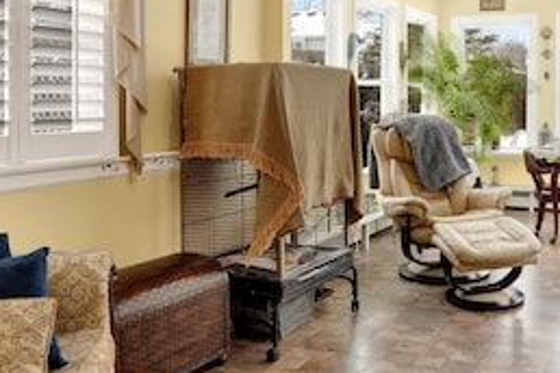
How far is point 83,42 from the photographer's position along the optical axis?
3398mm

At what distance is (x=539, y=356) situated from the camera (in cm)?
328

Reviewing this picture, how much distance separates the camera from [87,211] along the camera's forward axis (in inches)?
140

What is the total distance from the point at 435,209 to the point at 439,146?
1.47 ft

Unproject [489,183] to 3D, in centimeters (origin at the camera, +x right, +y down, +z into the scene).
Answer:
(246, -3, 743)

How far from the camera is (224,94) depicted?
3617 mm

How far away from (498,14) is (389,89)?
6.17 ft

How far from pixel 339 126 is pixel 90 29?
4.50 feet

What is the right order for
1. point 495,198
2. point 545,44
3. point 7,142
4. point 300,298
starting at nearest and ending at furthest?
point 7,142, point 300,298, point 495,198, point 545,44

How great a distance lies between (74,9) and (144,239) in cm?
130

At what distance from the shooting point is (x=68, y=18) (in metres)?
3.31

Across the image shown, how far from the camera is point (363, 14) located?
6.27m

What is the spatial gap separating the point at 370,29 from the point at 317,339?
12.2ft

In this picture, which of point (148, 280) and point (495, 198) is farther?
point (495, 198)

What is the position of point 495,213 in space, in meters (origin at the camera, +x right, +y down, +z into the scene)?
(1.47, 0.19, 4.34)

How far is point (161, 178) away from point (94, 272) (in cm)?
129

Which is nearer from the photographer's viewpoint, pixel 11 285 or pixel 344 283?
pixel 11 285

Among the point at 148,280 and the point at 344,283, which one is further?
the point at 344,283

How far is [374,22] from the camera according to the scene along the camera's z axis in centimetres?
652

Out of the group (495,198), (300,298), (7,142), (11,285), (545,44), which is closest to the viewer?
(11,285)

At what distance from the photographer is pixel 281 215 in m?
3.37

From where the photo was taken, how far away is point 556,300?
410cm

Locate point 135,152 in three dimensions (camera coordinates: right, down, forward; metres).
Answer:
(-0.73, -0.20, 3.68)
